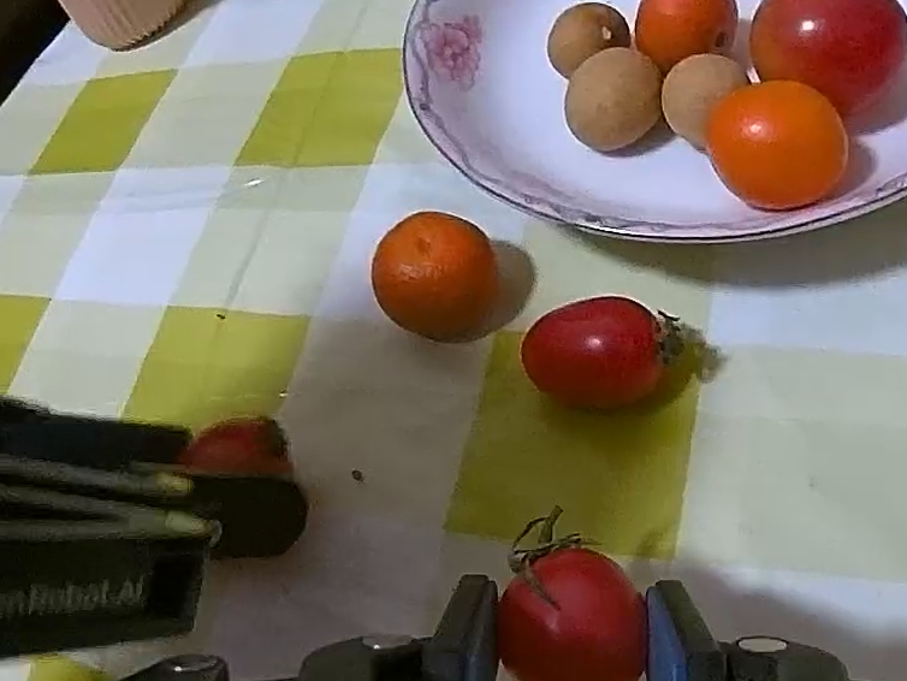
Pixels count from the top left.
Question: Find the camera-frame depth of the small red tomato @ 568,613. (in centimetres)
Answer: ~13 centimeters

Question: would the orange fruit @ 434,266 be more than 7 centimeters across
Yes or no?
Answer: no

